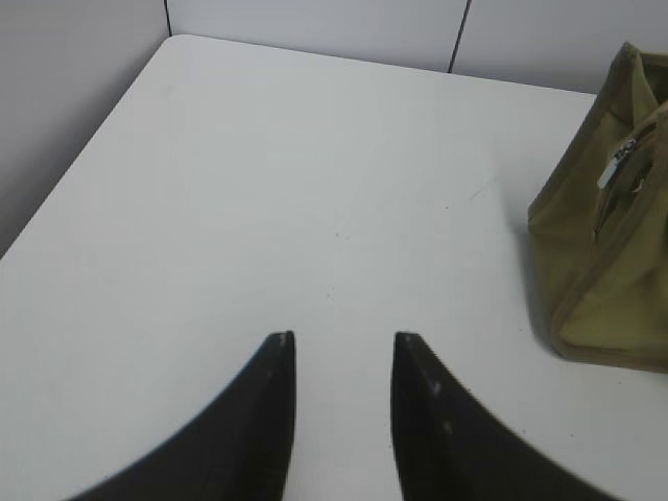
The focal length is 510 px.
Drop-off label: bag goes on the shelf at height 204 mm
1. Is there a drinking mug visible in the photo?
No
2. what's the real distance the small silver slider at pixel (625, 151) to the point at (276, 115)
37.0 centimetres
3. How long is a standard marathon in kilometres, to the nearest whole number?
42 kilometres
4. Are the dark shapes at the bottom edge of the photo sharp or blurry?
They look blurry.
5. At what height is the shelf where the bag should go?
204 mm
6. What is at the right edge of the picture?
It is an olive-brown item that looks like fabric, with a small pale piece on it.
